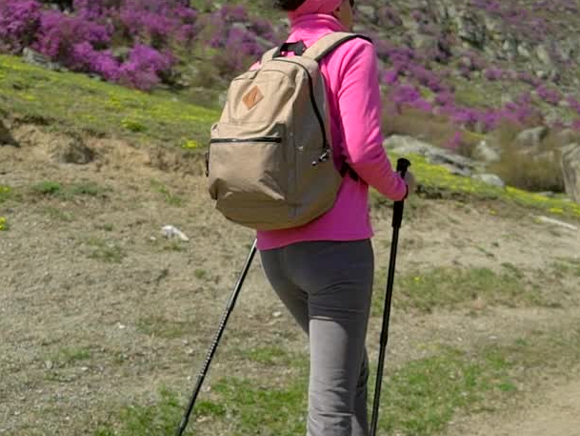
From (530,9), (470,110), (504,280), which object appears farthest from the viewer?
(530,9)

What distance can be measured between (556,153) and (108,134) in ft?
67.3

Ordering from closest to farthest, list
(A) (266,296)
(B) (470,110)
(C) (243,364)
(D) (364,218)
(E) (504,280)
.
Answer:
(D) (364,218)
(C) (243,364)
(A) (266,296)
(E) (504,280)
(B) (470,110)

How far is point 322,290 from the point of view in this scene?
3162mm

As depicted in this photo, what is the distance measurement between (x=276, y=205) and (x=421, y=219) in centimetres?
1167

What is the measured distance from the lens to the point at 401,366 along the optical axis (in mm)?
7900

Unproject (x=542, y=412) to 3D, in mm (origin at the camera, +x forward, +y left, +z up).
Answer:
(7056, -2510, -1929)

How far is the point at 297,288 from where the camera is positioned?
337 centimetres

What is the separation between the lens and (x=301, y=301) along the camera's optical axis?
342cm

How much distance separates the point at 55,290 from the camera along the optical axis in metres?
8.25

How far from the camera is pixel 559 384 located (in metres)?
7.99

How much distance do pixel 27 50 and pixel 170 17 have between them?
43.6 feet

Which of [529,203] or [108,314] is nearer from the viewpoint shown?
[108,314]

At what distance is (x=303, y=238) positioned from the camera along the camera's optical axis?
3144 millimetres

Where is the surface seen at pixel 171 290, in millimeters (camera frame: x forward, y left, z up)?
(9029, 1511, -924)

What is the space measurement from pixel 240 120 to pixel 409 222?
1117 cm

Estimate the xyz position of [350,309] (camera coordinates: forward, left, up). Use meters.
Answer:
(3.18, -0.27, -0.41)

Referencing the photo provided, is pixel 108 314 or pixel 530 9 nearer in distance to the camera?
pixel 108 314

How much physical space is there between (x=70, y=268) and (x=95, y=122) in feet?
16.7

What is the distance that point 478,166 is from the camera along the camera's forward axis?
87.8 feet

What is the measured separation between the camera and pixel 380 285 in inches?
407

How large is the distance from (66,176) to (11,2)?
44.5 ft

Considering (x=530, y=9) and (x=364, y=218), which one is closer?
(x=364, y=218)
